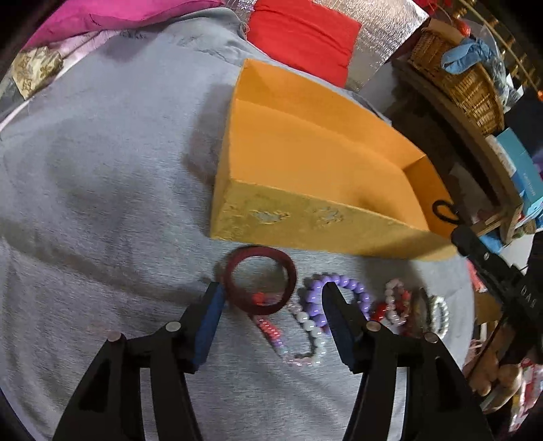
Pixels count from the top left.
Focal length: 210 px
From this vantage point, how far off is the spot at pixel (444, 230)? 27.8 cm
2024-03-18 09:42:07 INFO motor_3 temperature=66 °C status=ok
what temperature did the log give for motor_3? 66 °C
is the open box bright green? no, it's yellow-orange
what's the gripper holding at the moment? it doesn't seem to be holding anything, its black fingers are open above the bracelets.
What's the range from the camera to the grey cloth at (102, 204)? 10.5 cm
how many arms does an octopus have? eight
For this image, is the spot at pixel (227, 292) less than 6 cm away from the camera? no
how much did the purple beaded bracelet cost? can't tell from a photo
